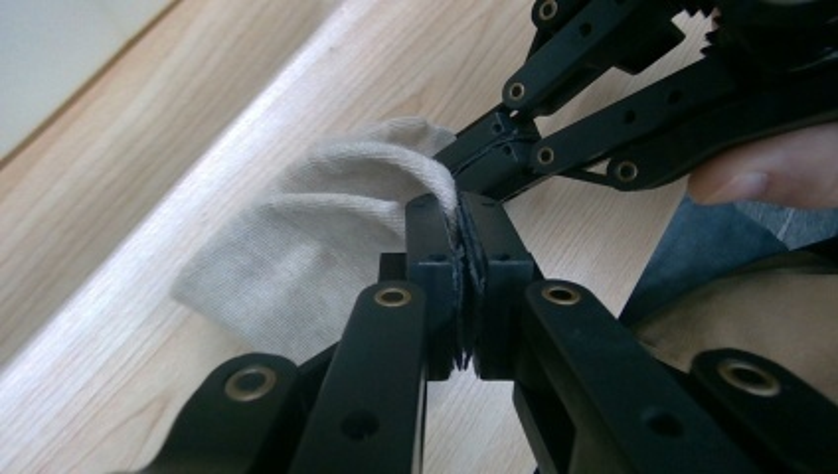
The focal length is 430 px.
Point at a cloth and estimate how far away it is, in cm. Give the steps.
Pixel: (277, 275)
Endpoints: (233, 331), (429, 125)
Size in pixels = sqrt((429 - 233)^2 + (331 - 125)^2) = 284 px
True size: about 9.4 cm
Distance = focal length * true size / size in pixels = 430 * 9.4 / 284 = 14.2 cm
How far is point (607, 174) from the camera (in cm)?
11.0
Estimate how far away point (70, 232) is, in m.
0.141
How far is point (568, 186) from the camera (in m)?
0.183
